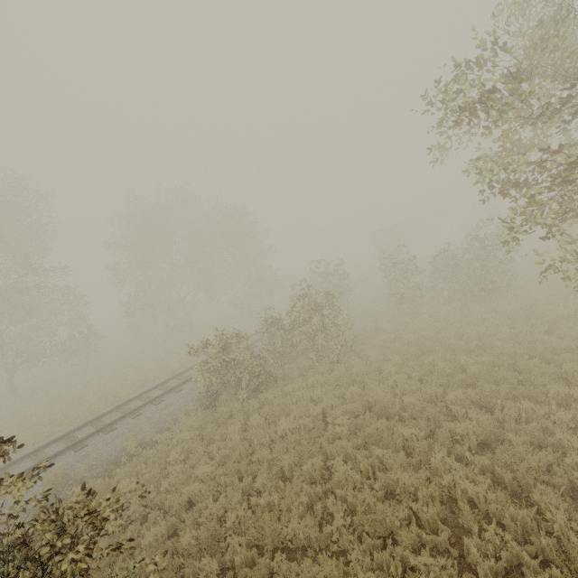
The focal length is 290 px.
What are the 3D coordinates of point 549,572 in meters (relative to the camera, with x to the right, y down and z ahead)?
(3.92, 4.26, 4.35)

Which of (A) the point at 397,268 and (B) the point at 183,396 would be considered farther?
(A) the point at 397,268

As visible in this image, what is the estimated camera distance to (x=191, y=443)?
386 inches

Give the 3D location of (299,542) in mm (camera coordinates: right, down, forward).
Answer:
(211, 5140, 5863)

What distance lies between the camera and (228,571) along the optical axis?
19.0 feet

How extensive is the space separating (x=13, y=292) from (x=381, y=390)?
887 inches

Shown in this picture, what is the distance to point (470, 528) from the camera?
5.43m

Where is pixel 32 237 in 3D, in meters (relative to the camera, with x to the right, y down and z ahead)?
(-20.57, -4.10, 23.22)

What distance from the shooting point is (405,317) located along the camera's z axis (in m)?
16.7

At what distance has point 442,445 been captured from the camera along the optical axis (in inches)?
279

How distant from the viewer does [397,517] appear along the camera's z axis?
588 cm

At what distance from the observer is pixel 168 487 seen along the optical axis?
7.88 meters

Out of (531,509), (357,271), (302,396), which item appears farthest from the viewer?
(357,271)

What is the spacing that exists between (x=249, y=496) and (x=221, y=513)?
0.95m

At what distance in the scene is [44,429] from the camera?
1454cm

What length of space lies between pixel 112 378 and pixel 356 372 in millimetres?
16943

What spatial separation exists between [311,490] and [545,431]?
19.2 feet

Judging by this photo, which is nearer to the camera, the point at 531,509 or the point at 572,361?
the point at 531,509

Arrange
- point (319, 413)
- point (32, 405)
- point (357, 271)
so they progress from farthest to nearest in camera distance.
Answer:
point (357, 271)
point (32, 405)
point (319, 413)

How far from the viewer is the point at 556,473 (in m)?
5.80

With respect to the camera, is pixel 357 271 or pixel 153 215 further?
pixel 357 271
